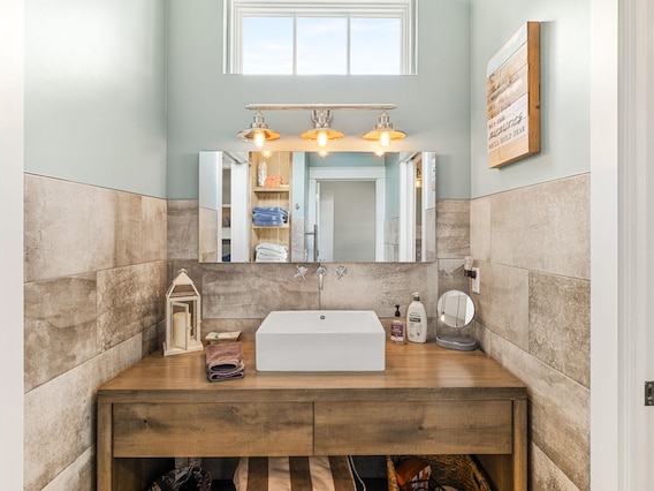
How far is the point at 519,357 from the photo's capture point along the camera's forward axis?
146 centimetres

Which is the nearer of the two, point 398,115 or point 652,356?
point 652,356

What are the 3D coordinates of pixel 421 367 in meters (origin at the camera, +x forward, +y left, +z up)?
(1.60, -0.37, -0.47)

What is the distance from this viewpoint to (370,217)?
2053 millimetres

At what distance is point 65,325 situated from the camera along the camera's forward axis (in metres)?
1.22

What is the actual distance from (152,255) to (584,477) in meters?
1.74

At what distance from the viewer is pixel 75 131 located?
1.26 metres

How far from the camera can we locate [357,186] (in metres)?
2.03

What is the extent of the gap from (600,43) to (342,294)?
55.4 inches

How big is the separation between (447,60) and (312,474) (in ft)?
6.38

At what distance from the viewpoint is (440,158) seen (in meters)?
2.03

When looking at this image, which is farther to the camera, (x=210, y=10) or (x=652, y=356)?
(x=210, y=10)

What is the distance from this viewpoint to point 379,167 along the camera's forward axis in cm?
203

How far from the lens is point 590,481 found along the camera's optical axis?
1.06m

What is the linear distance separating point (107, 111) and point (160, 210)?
0.58 metres

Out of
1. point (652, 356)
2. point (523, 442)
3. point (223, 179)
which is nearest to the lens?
point (652, 356)

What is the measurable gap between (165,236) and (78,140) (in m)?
0.78

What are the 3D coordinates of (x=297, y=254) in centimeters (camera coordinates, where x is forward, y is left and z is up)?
(202, 14, -4)

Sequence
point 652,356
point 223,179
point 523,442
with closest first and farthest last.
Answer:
1. point 652,356
2. point 523,442
3. point 223,179

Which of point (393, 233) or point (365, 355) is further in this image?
point (393, 233)

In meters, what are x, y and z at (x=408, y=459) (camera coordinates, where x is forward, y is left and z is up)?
(1.89, -0.37, -0.98)

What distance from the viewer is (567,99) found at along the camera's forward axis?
1.18 metres

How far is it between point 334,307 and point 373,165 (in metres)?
0.72
